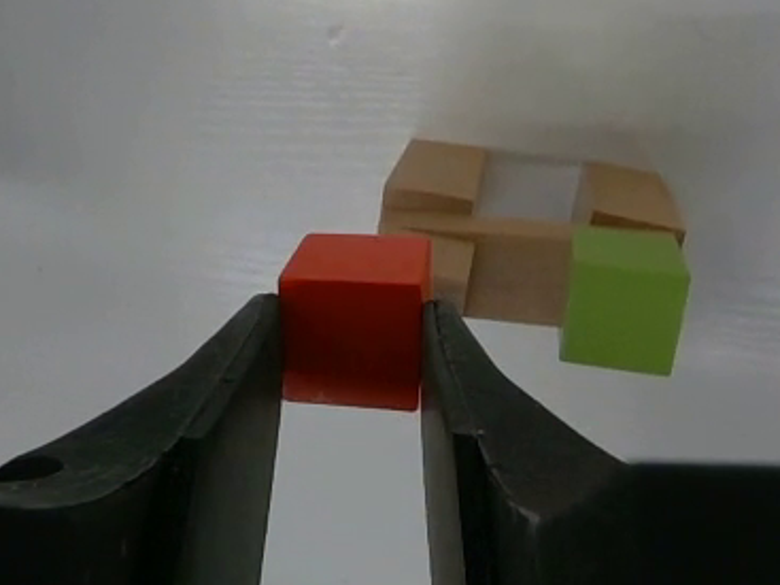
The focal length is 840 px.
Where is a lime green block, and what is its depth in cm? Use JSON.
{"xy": [628, 279], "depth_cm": 18.0}
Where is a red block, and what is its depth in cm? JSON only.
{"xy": [353, 290], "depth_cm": 14.3}
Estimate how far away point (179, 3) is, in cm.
26.8
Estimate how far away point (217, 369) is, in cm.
10.7
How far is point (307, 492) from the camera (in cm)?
32.2
